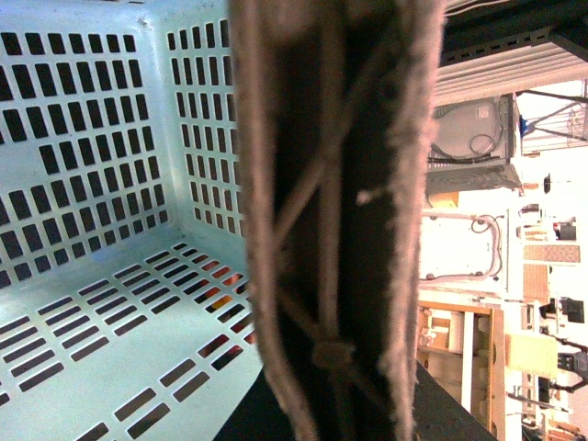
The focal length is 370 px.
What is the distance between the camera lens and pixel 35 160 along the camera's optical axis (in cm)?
26.3

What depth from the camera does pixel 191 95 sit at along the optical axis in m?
0.296

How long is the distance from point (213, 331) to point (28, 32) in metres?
0.235

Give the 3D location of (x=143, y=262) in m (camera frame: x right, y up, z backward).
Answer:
(-0.136, -0.033, -0.333)

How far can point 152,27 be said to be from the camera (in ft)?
0.934

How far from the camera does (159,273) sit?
32.1cm

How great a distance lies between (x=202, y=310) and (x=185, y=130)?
0.153 metres

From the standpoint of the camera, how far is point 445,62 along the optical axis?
721 mm

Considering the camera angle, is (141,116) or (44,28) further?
(141,116)

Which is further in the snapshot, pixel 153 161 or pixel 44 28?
pixel 153 161

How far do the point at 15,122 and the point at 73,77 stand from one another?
5.0 centimetres

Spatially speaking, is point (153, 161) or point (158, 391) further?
point (153, 161)

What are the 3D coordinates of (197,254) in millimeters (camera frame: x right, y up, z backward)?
(-91, -28, -345)

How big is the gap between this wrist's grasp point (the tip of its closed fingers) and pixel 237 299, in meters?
0.208

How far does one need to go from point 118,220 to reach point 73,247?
0.134 ft

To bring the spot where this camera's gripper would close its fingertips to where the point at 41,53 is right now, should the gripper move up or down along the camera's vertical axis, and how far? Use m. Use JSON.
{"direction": "up", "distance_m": 0.137}

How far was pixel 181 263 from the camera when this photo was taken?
334 millimetres

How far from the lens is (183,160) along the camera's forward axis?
0.332 meters

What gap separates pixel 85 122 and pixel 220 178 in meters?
0.111

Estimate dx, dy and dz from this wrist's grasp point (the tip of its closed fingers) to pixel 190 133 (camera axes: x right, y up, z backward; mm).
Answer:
(-97, 100, -213)

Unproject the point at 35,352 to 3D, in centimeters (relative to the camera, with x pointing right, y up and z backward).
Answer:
(-17.9, -8.8, -25.2)

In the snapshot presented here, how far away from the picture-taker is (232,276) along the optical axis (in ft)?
1.062

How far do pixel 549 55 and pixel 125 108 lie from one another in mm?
728

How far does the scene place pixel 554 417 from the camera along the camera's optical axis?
0.253 ft
